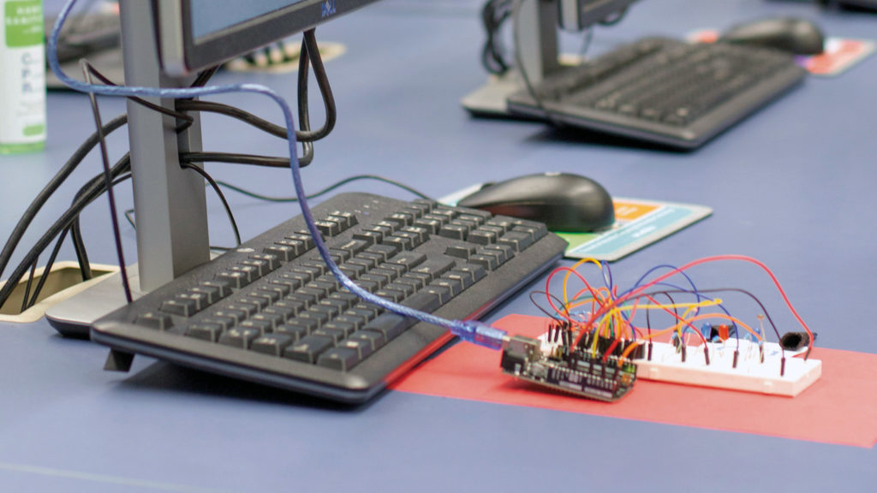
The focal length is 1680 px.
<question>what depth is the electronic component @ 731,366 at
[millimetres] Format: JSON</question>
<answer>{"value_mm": 983}</answer>
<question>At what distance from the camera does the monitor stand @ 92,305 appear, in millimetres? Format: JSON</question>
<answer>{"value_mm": 1055}</answer>
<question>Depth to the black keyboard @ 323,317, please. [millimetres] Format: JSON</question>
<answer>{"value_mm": 988}</answer>
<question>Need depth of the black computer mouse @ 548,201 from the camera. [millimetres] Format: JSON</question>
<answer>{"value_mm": 1244}</answer>
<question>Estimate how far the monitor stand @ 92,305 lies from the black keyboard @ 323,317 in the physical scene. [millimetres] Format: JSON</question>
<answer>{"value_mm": 164}</answer>
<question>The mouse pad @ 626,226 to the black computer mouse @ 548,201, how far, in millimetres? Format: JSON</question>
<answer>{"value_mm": 70}</answer>
